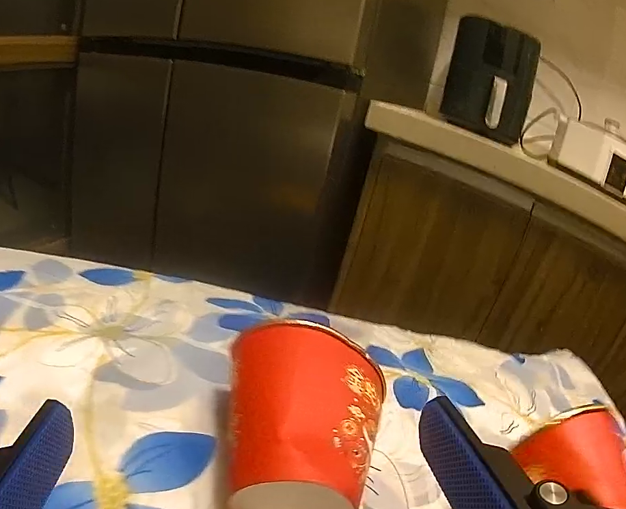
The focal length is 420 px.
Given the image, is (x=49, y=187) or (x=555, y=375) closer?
(x=555, y=375)

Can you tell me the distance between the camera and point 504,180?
68.3 cm

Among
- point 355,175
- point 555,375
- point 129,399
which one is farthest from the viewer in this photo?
point 355,175

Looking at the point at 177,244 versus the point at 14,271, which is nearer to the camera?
the point at 14,271

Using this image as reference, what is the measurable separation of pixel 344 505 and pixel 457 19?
1.31m

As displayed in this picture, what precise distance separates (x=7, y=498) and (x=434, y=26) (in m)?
1.25

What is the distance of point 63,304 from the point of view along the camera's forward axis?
24.9 centimetres

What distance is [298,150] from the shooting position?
2.255 ft

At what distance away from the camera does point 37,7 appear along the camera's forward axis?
0.78 m

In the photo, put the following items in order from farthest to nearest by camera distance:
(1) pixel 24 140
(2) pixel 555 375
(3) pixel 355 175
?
(1) pixel 24 140 → (3) pixel 355 175 → (2) pixel 555 375

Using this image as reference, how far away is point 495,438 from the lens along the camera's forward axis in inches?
9.78

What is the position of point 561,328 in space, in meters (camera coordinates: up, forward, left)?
(-0.126, 0.697, -0.479)

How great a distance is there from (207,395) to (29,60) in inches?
38.95

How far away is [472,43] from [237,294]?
2.954 feet

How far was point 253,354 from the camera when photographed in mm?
184

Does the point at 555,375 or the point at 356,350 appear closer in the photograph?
the point at 356,350

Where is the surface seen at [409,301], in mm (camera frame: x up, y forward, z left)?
(-90, 822, -193)

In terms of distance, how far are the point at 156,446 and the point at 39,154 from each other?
1096 millimetres

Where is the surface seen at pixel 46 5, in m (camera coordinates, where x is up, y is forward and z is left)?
(0.677, 0.800, 0.652)

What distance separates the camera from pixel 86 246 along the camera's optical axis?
3.303 feet

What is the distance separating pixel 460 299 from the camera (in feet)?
2.54

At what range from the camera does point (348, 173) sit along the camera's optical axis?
76.2 cm

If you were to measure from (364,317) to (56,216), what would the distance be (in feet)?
2.98
